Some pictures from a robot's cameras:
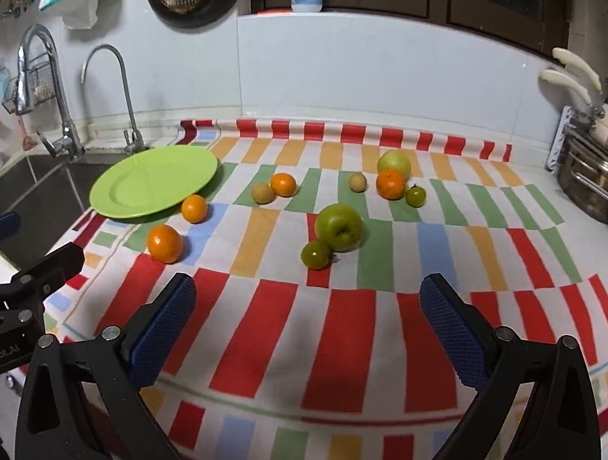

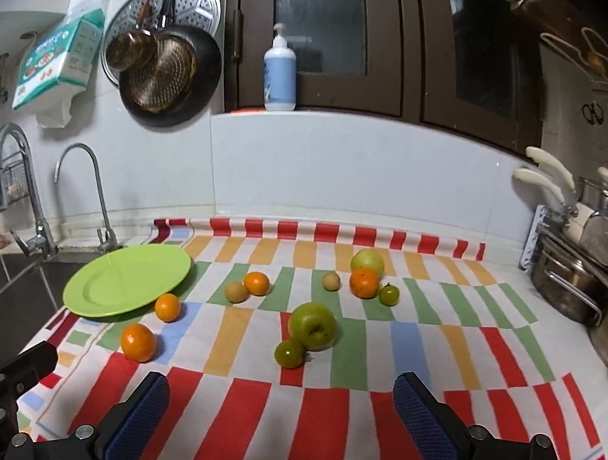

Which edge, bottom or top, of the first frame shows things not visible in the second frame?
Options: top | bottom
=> bottom
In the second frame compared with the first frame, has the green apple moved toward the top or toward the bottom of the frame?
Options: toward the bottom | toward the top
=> toward the bottom
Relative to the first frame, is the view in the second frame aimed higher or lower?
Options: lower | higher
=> higher
